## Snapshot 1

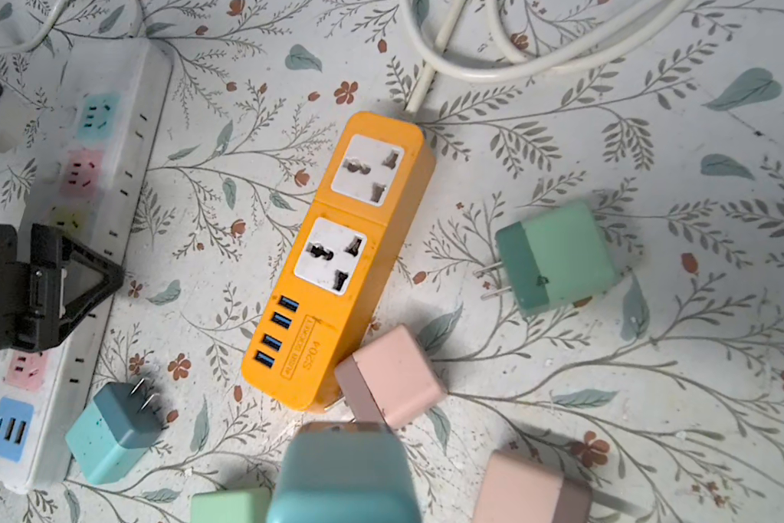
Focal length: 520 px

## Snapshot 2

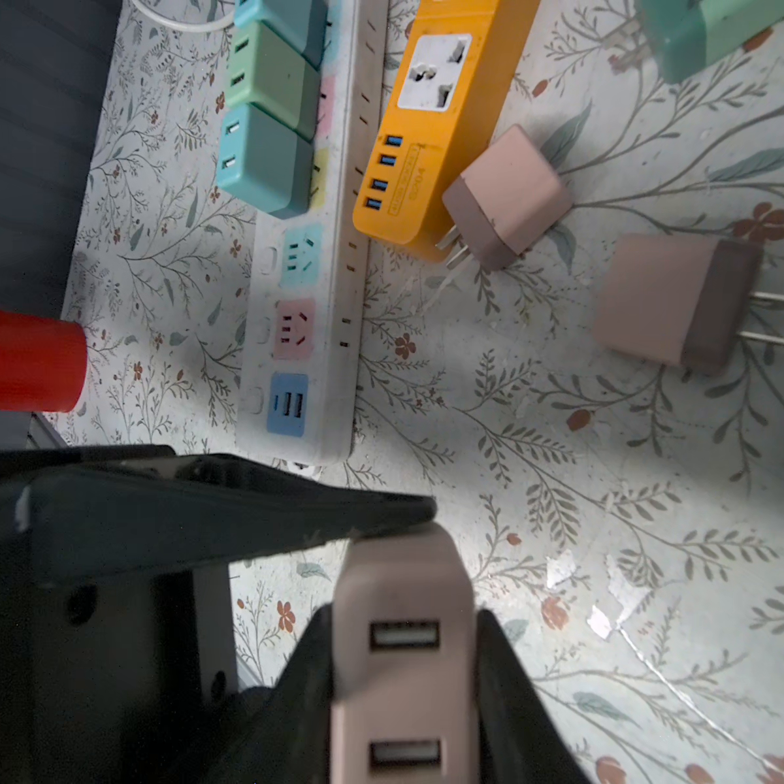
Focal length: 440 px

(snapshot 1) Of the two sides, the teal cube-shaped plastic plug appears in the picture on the right.
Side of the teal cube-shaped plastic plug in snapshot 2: left.
